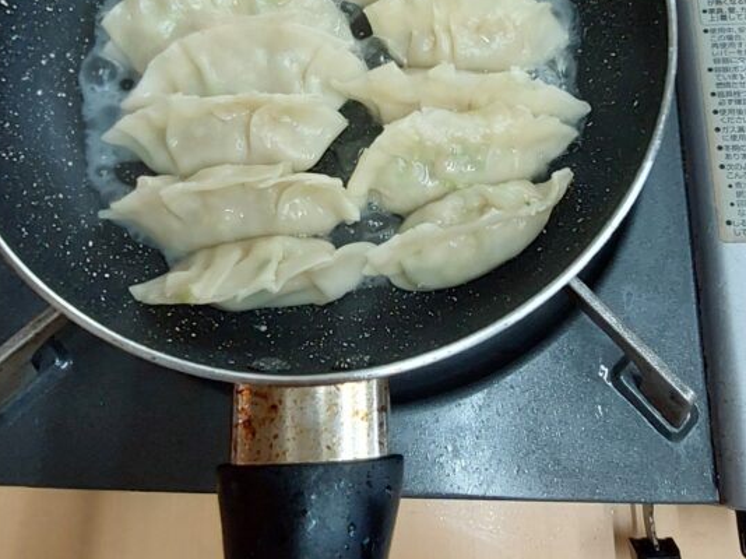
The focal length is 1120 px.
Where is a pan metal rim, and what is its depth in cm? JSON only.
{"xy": [362, 371], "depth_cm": 34.3}
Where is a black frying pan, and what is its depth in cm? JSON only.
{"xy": [338, 340], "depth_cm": 42.1}
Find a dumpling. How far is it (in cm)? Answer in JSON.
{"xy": [231, 207], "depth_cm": 44.3}
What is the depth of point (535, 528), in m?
0.429
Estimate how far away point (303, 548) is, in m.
0.326
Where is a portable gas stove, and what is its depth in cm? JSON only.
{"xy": [534, 386], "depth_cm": 40.6}
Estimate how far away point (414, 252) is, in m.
0.426
